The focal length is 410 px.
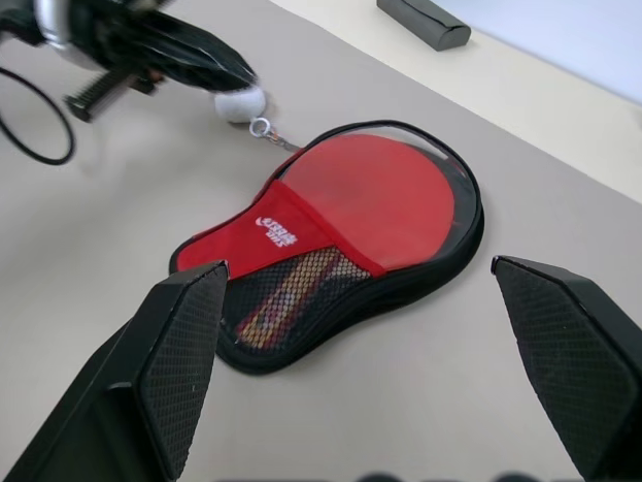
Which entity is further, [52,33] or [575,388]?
[52,33]

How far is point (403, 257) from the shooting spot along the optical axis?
0.311 metres

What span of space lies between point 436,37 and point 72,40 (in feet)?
1.674

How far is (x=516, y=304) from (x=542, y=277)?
1.4 centimetres

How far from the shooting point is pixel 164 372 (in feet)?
0.215

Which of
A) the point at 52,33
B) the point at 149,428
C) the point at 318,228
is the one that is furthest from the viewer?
the point at 318,228

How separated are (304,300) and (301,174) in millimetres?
118

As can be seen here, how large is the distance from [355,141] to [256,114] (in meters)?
0.111

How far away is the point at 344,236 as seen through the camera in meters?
0.316

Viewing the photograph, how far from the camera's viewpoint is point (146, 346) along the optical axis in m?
0.064

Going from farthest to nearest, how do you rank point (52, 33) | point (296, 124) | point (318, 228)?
1. point (296, 124)
2. point (318, 228)
3. point (52, 33)

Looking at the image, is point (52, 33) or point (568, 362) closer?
point (568, 362)

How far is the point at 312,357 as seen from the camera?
0.289 metres

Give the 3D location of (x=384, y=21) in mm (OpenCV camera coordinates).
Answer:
(102, -350, 644)

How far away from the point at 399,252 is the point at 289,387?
128 mm

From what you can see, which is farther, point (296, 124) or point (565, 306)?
point (296, 124)

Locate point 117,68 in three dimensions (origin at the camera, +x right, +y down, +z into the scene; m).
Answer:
(-0.122, -0.104, 0.241)

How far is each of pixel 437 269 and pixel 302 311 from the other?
11.1 cm

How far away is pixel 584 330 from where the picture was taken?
0.070 meters

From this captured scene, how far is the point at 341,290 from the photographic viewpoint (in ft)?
0.957

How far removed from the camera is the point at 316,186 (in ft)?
1.132

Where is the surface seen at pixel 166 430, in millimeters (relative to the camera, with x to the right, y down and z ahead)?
(-25, 31, 66)

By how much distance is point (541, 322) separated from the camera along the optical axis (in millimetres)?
84
